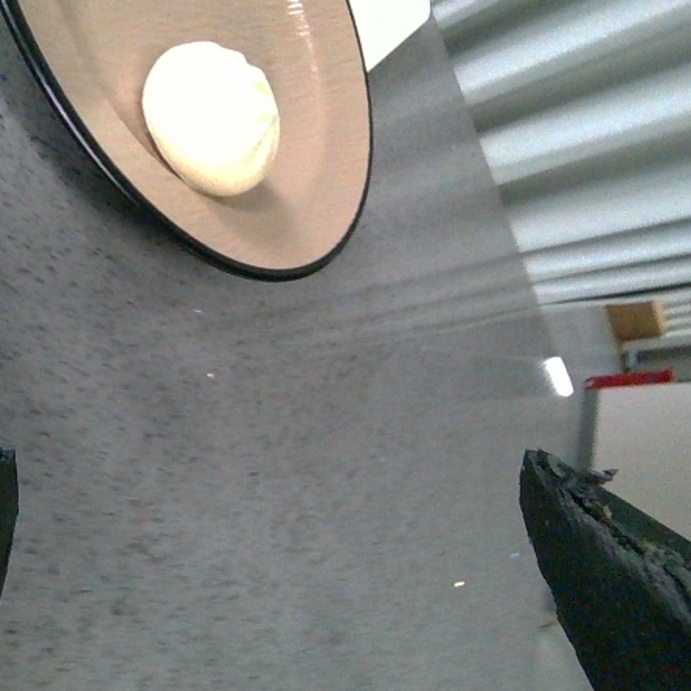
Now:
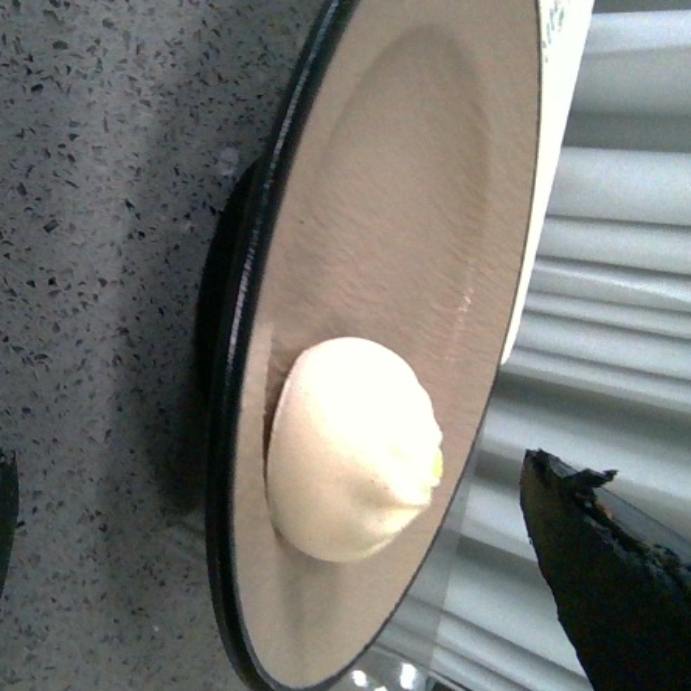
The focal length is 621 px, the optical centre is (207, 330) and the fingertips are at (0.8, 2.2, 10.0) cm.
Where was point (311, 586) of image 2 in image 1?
[260, 220]
